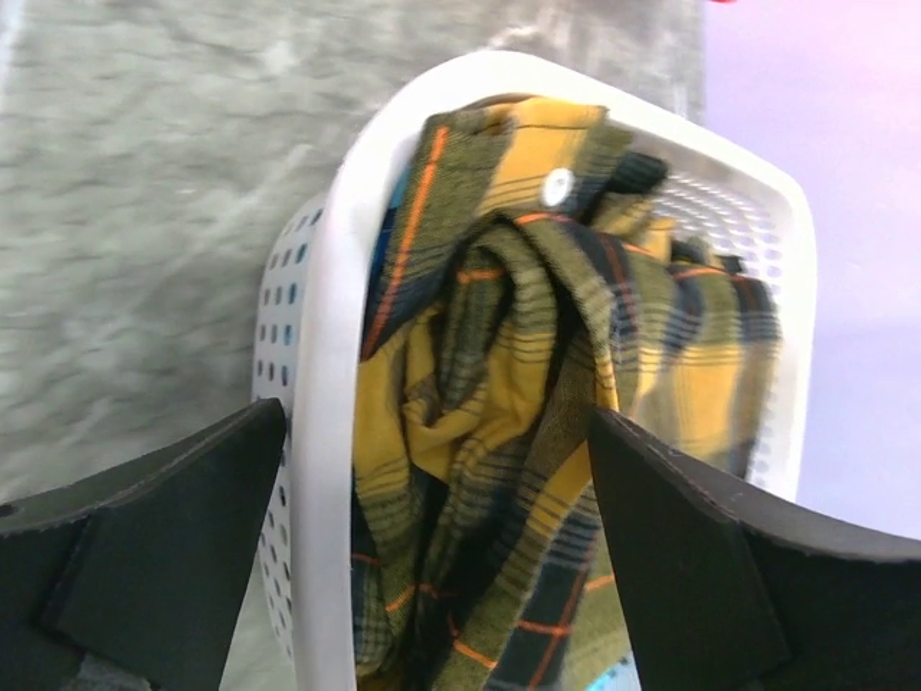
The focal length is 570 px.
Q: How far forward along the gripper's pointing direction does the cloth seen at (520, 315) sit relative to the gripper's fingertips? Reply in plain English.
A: Estimated 1.8cm.
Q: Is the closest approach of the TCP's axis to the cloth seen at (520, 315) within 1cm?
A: No.
